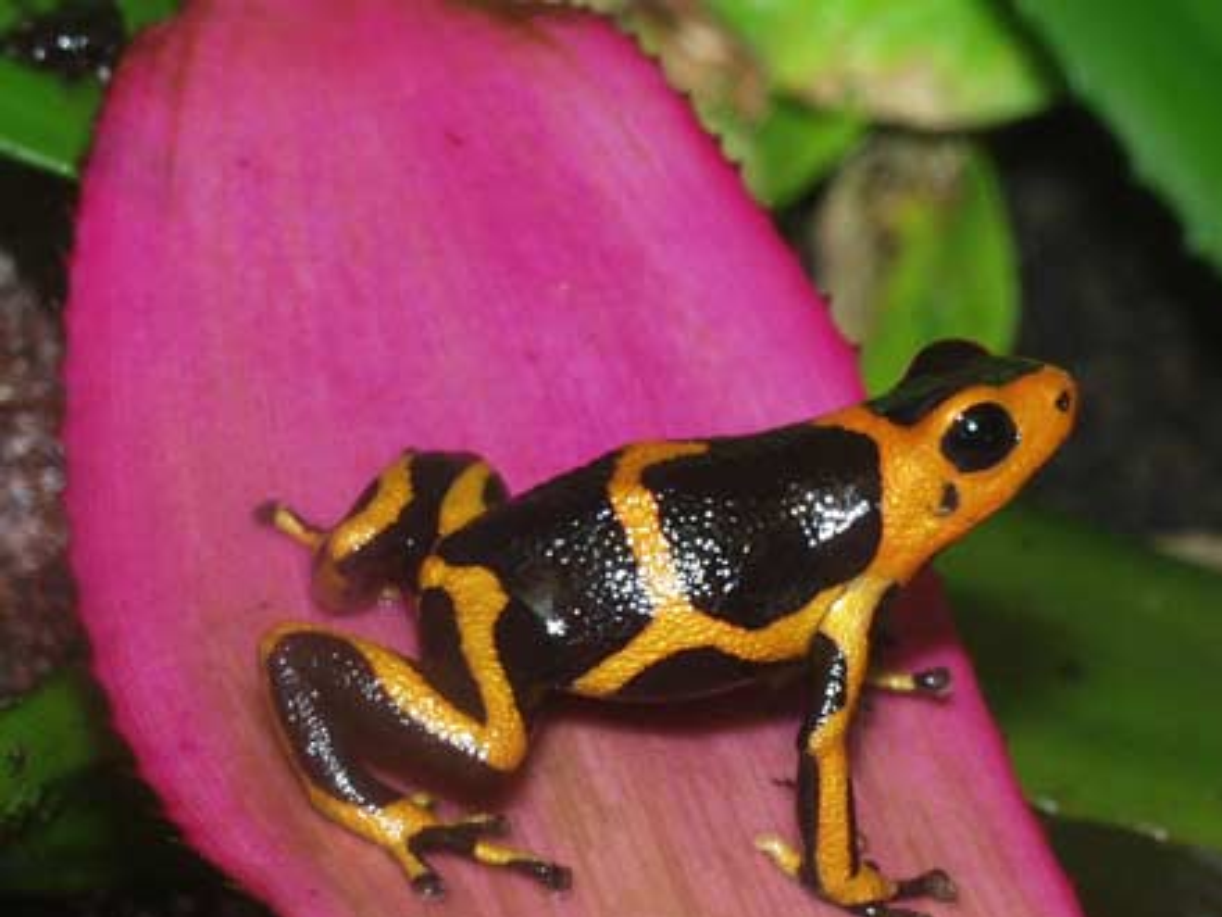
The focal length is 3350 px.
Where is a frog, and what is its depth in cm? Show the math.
Pixel: (648, 607)
Endpoints: (276, 723), (1070, 429)
Size in pixels = √((1070 - 276)² + (723 - 429)²) = 847 px
True size ≈ 1.8 cm
Distance = focal length × true size / size in pixels = 3350 × 1.8 / 847 = 7.1 cm
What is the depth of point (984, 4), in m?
0.097
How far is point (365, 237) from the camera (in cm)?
7.4
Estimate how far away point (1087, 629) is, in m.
0.088
